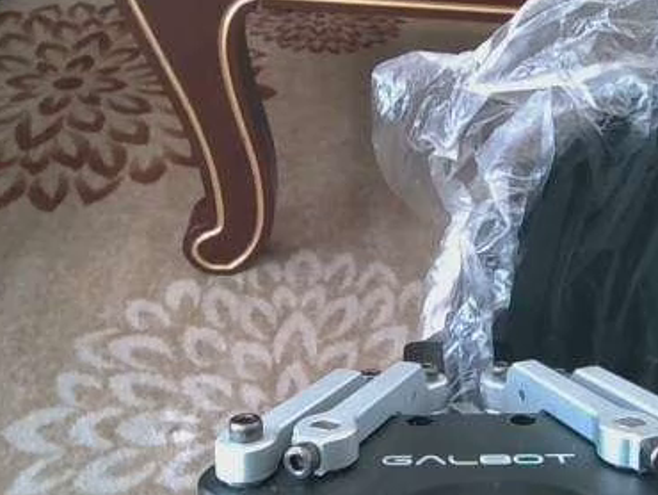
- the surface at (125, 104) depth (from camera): 979 mm.
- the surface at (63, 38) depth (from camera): 1112 mm.
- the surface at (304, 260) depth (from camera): 758 mm.
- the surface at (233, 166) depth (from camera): 657 mm.
